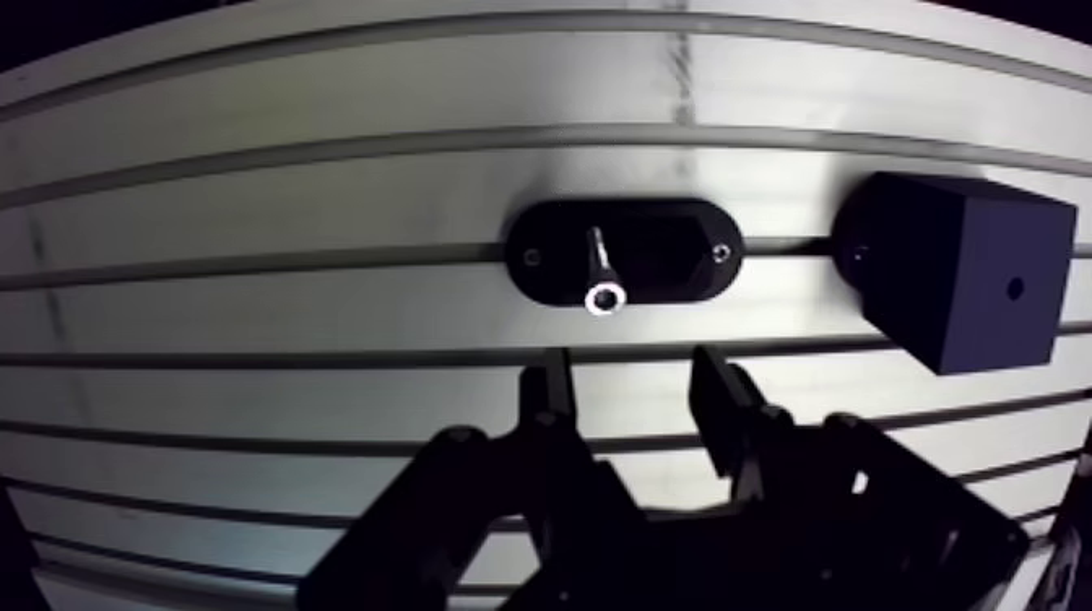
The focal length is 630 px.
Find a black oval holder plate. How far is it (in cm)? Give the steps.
Location: (665, 231)
Endpoints: (504, 252), (743, 252)
Span in the image = 743 - 504 = 239 px
Actual span ≈ 10.4 cm
Distance from the camera = focal length × actual span / span in the image = 630 × 10.4 / 239 = 27.4 cm
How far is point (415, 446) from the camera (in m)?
0.312
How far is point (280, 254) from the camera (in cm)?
28.2
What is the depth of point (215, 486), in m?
0.321
